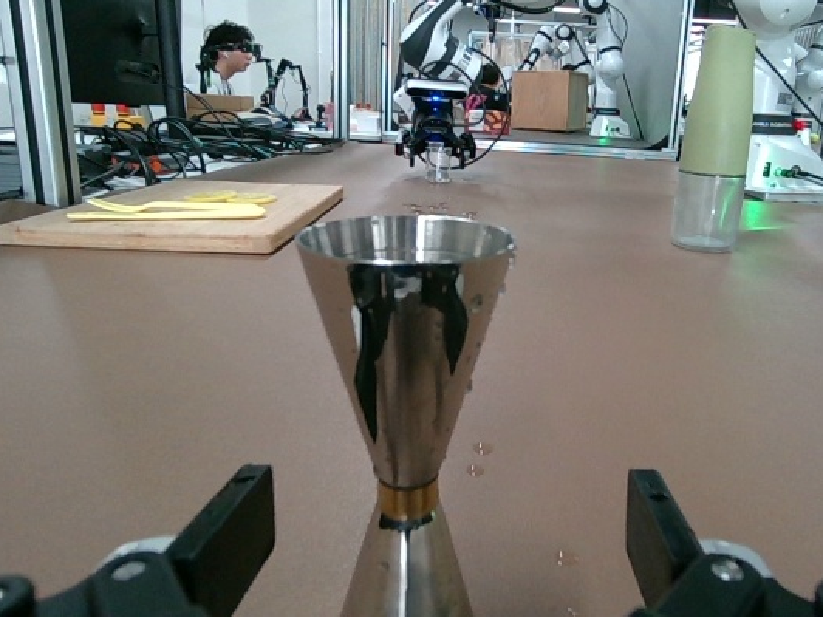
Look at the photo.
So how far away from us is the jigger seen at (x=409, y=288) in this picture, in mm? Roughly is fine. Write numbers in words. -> one hundred eleven millimetres
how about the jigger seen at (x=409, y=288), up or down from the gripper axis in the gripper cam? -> up
